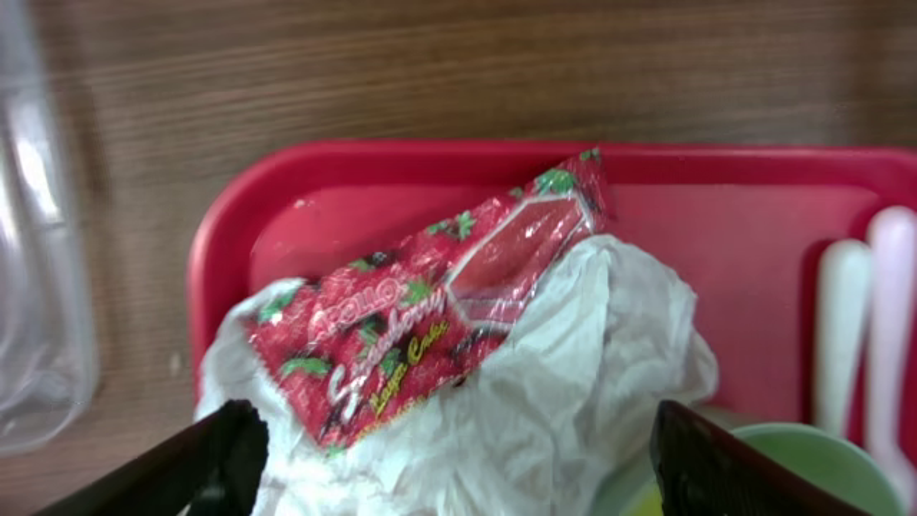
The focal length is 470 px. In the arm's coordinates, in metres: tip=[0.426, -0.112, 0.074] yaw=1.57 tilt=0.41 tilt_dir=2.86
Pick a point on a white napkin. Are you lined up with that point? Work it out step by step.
White napkin: at (507, 449)
Spot straight below the gripper: (432, 343)
Gap right in the image ≈ 0.025 m
Gap up in the image ≈ -0.033 m
Image right, in the arm's axes = (cos(yaw), sin(yaw)) = (cos(1.57), sin(1.57)) = (0.001, 1.000)
Image up, in the arm's axes = (-sin(yaw), cos(yaw)) = (-1.000, 0.001)
Move = gap right × image right + gap up × image up = 0.025 × (0.001, 1.000) + (-0.033) × (-1.000, 0.001) = (0.033, 0.025) m
Goal = tip + move = (0.426, -0.112) + (0.033, 0.025) = (0.459, -0.087) m
Distance to move = √(0.033² + 0.025²) = 0.041 m
Lined up (within 0.02 m)? 0.041 ≥ 0.02, so no
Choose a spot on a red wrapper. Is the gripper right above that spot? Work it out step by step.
Red wrapper: at (383, 331)
Spot straight below the gripper: (432, 343)
Gap right in the image ≈ -0.017 m
Gap up in the image ≈ 0.004 m
Image right, in the arm's axes = (cos(yaw), sin(yaw)) = (cos(1.57), sin(1.57)) = (0.001, 1.000)
Image up, in the arm's axes = (-sin(yaw), cos(yaw)) = (-1.000, 0.001)
Move = gap right × image right + gap up × image up = -0.017 × (0.001, 1.000) + 0.004 × (-1.000, 0.001) = (-0.004, -0.017) m
Goal = tip + move = (0.426, -0.112) + (-0.004, -0.017) = (0.422, -0.129) m
Distance to move = √((-0.004)² + (-0.017)²) = 0.017 m
Lined up (within 0.02 m)? 0.017 < 0.02, so yes
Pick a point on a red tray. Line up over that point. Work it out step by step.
Red tray: at (737, 212)
Spot straight below the gripper: (432, 343)
Gap right in the image ≈ 0.125 m
Gap up in the image ≈ 0.047 m
Image right, in the arm's axes = (cos(yaw), sin(yaw)) = (cos(1.57), sin(1.57)) = (0.001, 1.000)
Image up, in the arm's axes = (-sin(yaw), cos(yaw)) = (-1.000, 0.001)
Move = gap right × image right + gap up × image up = 0.125 × (0.001, 1.000) + 0.047 × (-1.000, 0.001) = (-0.047, 0.125) m
Goal = tip + move = (0.426, -0.112) + (-0.047, 0.125) = (0.379, 0.013) m
Distance to move = √((-0.047)² + 0.125²) = 0.134 m
Already lined up (within 0.02 m)? 0.134 ≥ 0.02, so no
